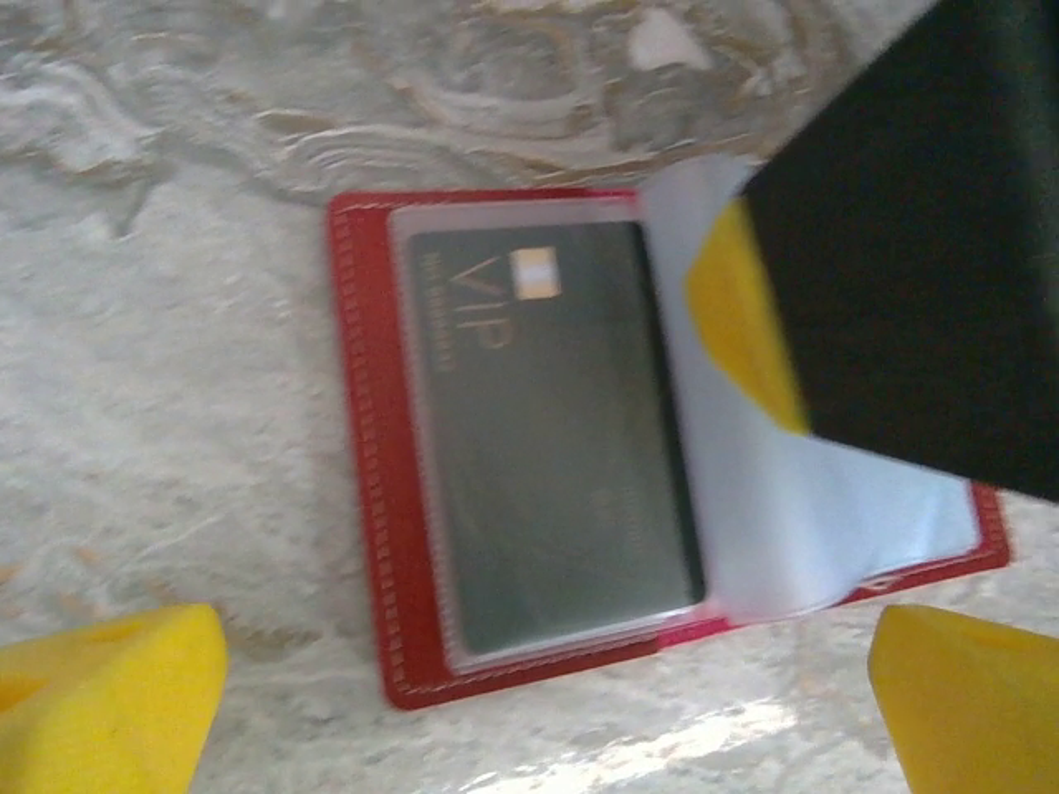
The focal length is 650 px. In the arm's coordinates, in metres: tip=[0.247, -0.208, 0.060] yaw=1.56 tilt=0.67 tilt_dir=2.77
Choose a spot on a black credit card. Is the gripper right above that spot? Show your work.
Black credit card: pixel (565, 505)
Going straight down, the gripper lands at: (489, 600)
Gap right in the image ≈ 0.016 m
Gap up in the image ≈ 0.020 m
Image right, in the arm's axes = (cos(yaw), sin(yaw)) = (cos(1.56), sin(1.56)) = (0.011, 1.000)
Image up, in the arm's axes = (-sin(yaw), cos(yaw)) = (-1.000, 0.011)
Move = gap right * image right + gap up * image up = 0.016 * (0.011, 1.000) + 0.020 * (-1.000, 0.011) = (-0.020, 0.016) m
Goal = tip + move = (0.247, -0.208) + (-0.020, 0.016) = (0.227, -0.192) m
Distance to move = sqrt((-0.020)^2 + 0.016^2) = 0.026 m
Lined up (within 0.02 m)? 0.026 >= 0.02, so no
